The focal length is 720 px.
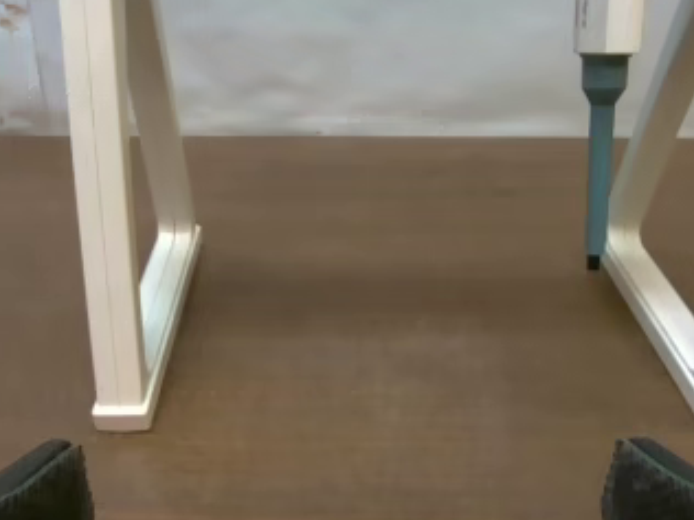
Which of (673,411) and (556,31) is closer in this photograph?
(673,411)

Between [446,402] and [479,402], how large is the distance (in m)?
0.016

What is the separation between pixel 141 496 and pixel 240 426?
54mm

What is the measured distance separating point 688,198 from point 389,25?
0.874ft

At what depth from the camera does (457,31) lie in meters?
0.579

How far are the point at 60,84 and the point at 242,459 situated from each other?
404 mm

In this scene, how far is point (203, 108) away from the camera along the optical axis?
604 mm

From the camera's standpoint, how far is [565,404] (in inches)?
13.83

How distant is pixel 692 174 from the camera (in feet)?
1.864

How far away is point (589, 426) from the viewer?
33.9 cm

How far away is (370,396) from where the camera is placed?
354 millimetres

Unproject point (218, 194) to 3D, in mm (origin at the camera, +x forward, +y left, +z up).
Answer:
(526, 94, 49)

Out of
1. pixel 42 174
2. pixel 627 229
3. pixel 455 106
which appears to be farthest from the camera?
pixel 455 106

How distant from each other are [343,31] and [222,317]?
28.6cm

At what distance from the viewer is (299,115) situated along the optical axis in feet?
2.001

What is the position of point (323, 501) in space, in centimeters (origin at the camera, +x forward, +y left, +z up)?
(30.1, 0.9, -10.0)

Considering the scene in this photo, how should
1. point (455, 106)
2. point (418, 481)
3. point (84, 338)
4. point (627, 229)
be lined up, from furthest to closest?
point (455, 106) > point (627, 229) > point (84, 338) > point (418, 481)

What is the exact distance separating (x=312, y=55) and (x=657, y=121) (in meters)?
0.293

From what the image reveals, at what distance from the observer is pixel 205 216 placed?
1.634 ft

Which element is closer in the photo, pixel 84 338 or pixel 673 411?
pixel 673 411

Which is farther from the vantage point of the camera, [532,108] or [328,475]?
[532,108]

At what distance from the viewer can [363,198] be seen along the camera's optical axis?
0.524 meters

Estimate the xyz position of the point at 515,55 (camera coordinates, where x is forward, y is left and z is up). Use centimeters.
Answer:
(59.0, -14.0, 17.0)
